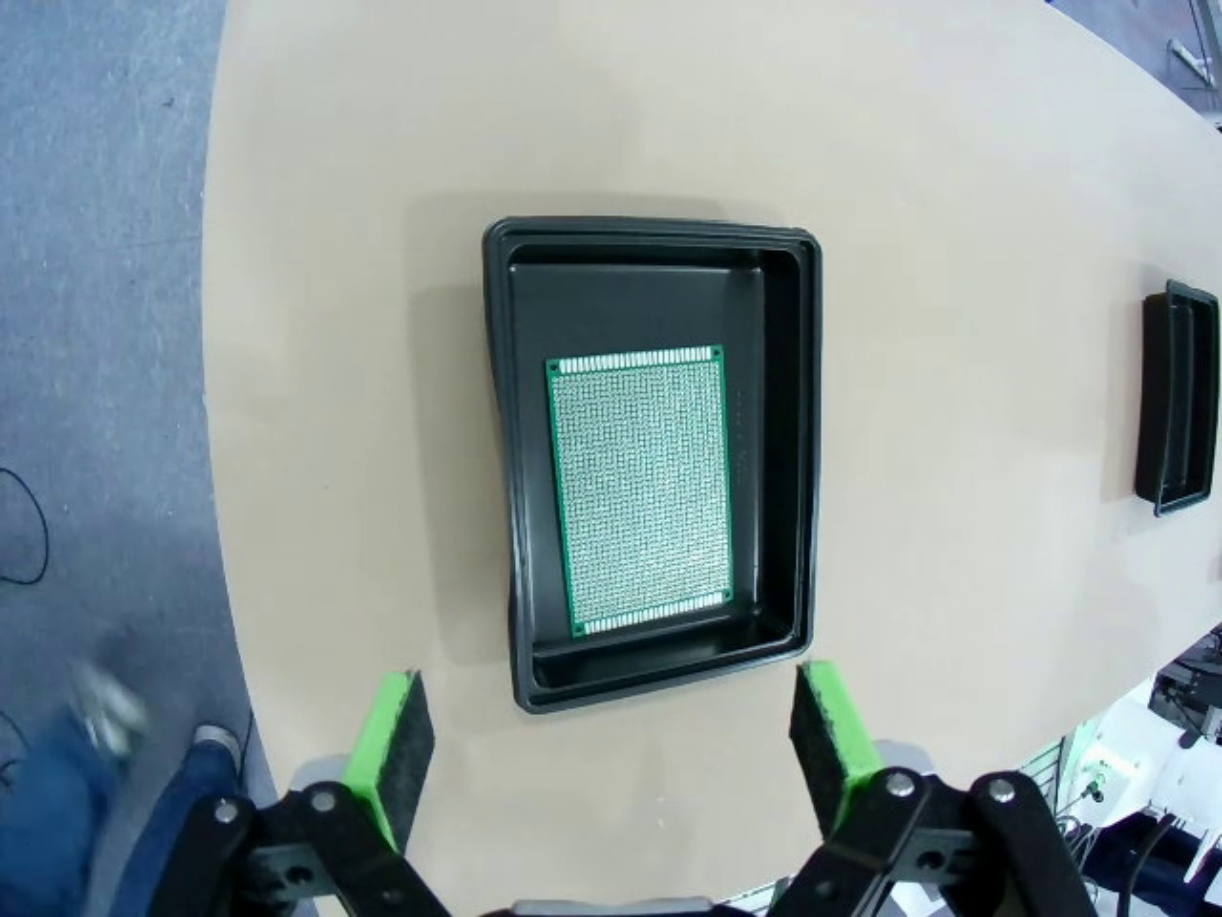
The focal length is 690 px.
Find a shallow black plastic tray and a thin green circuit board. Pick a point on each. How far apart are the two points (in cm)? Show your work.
Shallow black plastic tray: at (575, 285), depth ≈ 27.0 cm
Thin green circuit board: at (638, 419), depth ≈ 28.8 cm
Offset in the image plane ≈ 5.9 cm
Depth offset = 28.8 - 27.0 = 1.8 cm
Straight-line distance = sqrt(offset in the image plane^2 + depth offset^2) = sqrt(5.9^2 + 1.8^2) = 6.2 cm
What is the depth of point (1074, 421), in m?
0.407
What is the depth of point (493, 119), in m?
0.248
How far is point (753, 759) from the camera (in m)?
0.347
